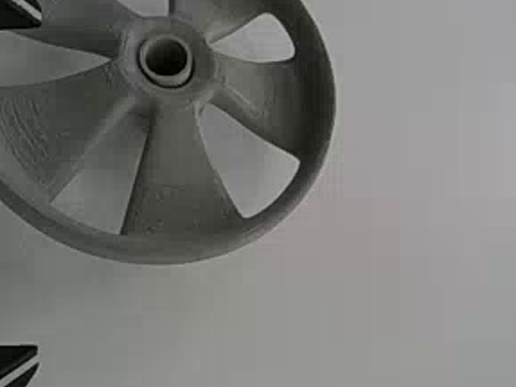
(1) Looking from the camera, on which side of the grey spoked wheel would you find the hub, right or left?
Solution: right
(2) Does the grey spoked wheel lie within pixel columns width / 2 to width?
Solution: no
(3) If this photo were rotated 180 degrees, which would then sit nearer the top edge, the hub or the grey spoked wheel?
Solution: the grey spoked wheel
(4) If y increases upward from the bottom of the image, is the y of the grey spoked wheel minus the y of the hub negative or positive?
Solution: negative
